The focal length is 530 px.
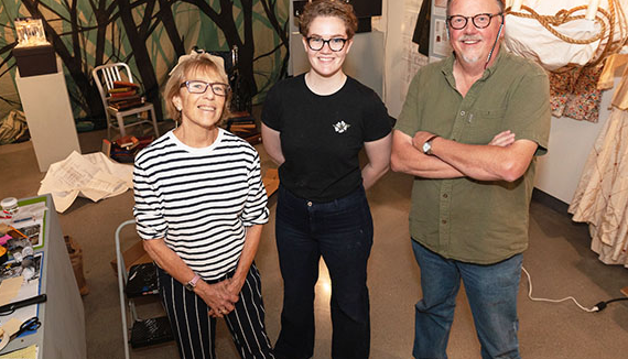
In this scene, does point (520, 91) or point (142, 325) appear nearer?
point (520, 91)

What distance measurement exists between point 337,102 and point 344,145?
150mm

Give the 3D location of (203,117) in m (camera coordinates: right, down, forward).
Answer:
(-0.35, -0.20, 1.66)

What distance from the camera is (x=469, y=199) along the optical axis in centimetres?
186

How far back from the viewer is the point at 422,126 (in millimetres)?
1940

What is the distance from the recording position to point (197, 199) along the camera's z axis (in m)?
1.70

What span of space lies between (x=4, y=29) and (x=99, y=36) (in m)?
0.98

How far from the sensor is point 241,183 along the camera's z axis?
1768 mm

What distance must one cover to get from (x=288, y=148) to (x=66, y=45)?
16.8 ft

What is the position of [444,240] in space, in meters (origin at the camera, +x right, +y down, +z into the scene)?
(0.47, 0.22, 1.95)

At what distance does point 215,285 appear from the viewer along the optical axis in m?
1.84

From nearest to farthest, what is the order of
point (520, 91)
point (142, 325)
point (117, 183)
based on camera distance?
point (520, 91), point (142, 325), point (117, 183)

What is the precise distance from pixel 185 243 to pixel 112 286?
1.78 meters

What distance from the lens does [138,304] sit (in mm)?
3101

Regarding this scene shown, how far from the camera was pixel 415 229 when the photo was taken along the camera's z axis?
2.06 m

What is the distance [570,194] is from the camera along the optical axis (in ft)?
13.1

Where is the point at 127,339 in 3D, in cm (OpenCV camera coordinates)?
(-91, 78, 252)

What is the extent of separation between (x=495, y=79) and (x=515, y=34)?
36.3 inches

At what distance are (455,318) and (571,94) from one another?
5.87 feet

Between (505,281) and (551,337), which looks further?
(551,337)

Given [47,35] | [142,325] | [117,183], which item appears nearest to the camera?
[142,325]

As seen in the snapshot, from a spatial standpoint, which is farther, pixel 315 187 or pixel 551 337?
pixel 551 337

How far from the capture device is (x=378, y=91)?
5.57m
